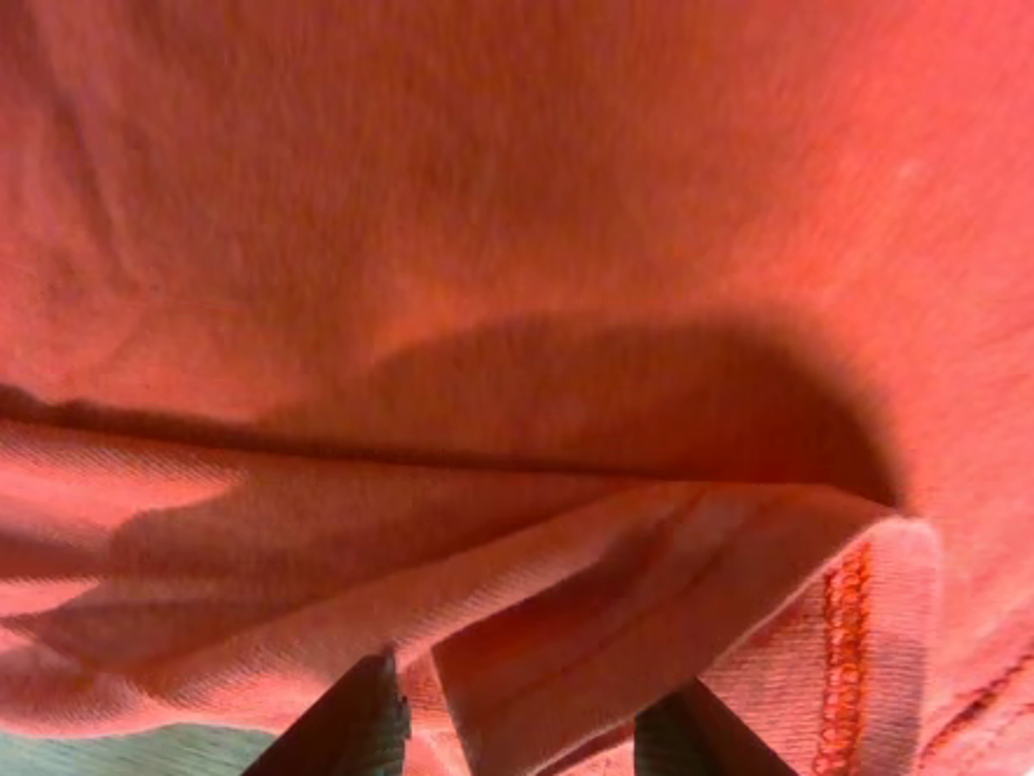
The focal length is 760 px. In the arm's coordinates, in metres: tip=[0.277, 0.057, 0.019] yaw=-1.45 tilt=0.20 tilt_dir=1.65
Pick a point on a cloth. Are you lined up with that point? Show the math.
Cloth: pixel (506, 337)
Going straight down, the gripper lands at: (540, 612)
Error right in the image ≈ -0.008 m
Error up in the image ≈ 0.036 m
Image right, in the arm's axes = (cos(yaw), sin(yaw)) = (cos(-1.45), sin(-1.45)) = (0.121, -0.993)
Image up, in the arm's axes = (-sin(yaw), cos(yaw)) = (0.993, 0.121)
Move = error right · image right + error up · image up = -0.008 · (0.121, -0.993) + 0.036 · (0.993, 0.121) = (0.035, 0.012) m
Goal = tip + move = (0.277, 0.057) + (0.035, 0.012) = (0.312, 0.069) m
Distance to move = √(0.035² + 0.012²) = 0.037 m
Lined up (within 0.02 m)? 0.037 ≥ 0.02, so no
